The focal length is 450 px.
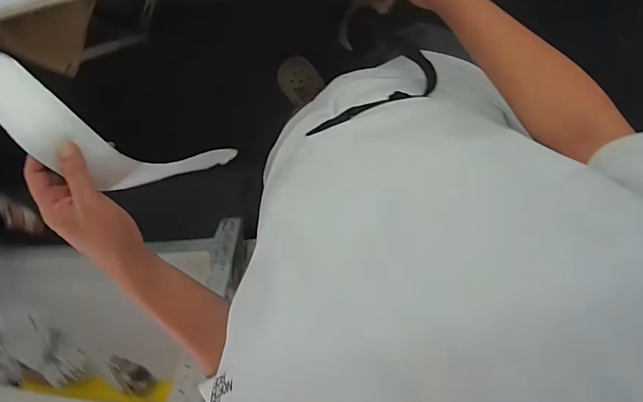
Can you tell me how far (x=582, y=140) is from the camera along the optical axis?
0.341m

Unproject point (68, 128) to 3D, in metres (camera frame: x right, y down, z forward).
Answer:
(-0.215, -0.054, 0.335)

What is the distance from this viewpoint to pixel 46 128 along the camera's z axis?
12.80 inches

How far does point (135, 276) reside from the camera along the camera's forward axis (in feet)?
1.229

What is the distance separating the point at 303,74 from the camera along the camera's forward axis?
1214 millimetres

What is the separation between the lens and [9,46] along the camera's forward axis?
77.8 cm

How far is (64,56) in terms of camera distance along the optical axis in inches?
31.12

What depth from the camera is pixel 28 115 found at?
32.0 centimetres

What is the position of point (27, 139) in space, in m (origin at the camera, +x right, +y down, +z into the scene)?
(-0.251, -0.042, 0.321)

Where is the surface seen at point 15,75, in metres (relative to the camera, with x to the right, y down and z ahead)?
(-0.285, -0.104, 0.333)

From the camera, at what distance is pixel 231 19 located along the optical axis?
222.3 cm

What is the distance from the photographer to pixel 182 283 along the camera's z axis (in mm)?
421
